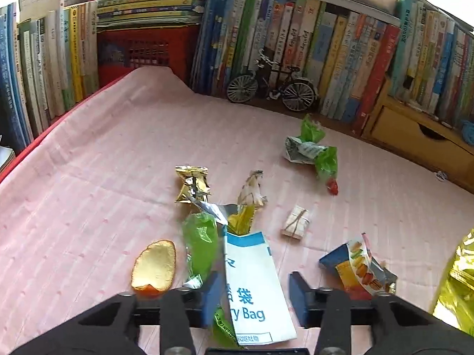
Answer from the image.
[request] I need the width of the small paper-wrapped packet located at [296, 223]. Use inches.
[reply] 1.0 inches
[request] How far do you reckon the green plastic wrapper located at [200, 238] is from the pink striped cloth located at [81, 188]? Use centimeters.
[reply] 19.7 centimeters
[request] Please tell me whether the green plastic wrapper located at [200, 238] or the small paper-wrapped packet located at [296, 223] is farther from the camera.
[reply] the small paper-wrapped packet
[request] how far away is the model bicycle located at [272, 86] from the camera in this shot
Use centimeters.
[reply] 47.3 centimeters
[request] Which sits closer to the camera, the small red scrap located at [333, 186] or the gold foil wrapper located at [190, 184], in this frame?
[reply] the gold foil wrapper
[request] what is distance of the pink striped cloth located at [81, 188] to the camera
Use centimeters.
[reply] 28.7 centimeters
